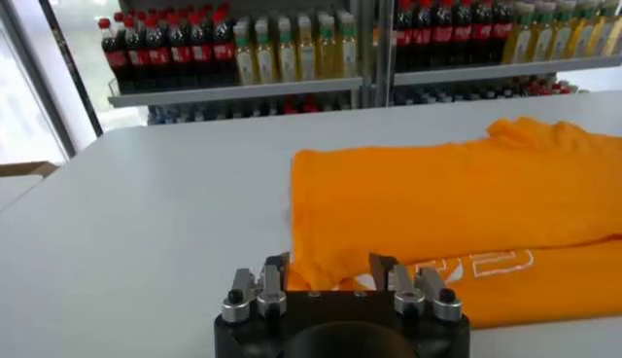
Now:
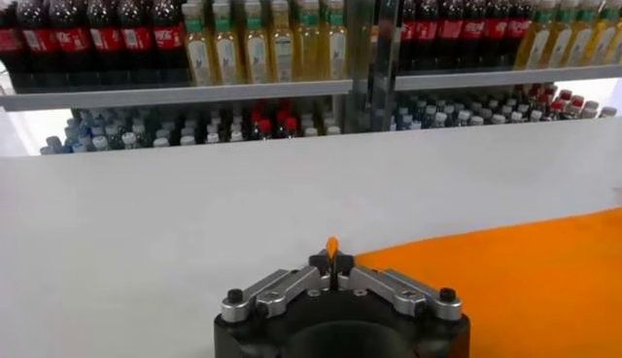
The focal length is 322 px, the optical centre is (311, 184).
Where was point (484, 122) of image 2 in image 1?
hidden
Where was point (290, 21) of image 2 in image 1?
[312, 34]
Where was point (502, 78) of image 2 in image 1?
[490, 72]
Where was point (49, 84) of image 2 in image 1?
[142, 87]
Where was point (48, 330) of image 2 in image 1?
[194, 180]
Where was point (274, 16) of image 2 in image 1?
[300, 31]
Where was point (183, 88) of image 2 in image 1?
[233, 87]
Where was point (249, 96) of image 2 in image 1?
[282, 92]
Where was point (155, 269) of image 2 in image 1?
[233, 164]
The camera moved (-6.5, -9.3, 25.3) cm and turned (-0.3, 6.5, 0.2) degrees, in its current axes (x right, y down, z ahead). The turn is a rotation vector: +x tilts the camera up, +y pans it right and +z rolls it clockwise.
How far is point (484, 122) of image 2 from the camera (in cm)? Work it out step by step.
In image 1: hidden, so can't triangulate
Estimated depth ≈ 107.3 cm
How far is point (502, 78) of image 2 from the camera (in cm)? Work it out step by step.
In image 1: (490, 72)
Lens distortion: small
With the camera's turn undone = (490, 72) rotated by (0.3, -6.5, -0.2) degrees = (445, 76)
Parallax in x = 445 − 502 = -57 px
Pixels from centre = 445 − 311 = 134 px
Depth = (focal length × move right − pixels from centre × move ahead) / parallax = (322 × (-6.5) − 134 × 25.3) / (-57) = (-2093 − 3390.2) / (-57) = -5483.2 / (-57) = 96.2 cm
